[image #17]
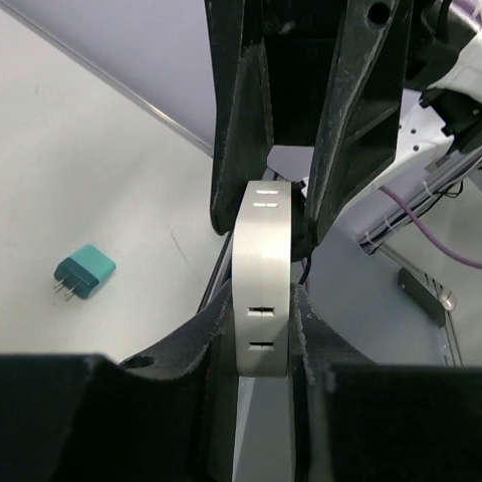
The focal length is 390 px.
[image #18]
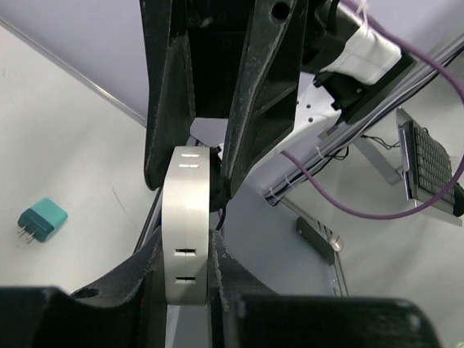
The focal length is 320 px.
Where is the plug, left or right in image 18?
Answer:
left
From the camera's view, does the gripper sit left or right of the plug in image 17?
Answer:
right
